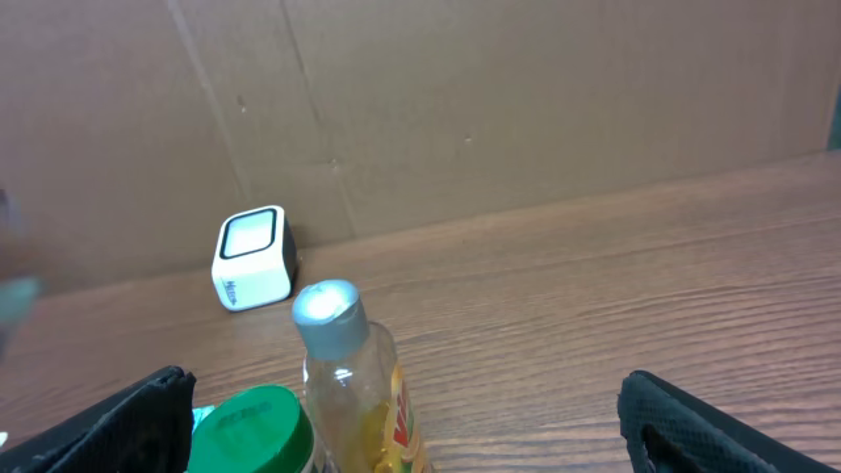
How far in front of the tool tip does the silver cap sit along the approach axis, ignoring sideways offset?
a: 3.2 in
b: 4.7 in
a
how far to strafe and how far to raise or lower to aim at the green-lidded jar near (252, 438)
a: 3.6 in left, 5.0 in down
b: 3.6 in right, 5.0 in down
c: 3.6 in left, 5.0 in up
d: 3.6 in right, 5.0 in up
a
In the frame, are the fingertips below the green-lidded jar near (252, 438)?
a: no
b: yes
a
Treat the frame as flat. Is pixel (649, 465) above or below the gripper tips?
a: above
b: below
b
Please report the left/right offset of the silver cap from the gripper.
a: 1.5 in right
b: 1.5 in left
b
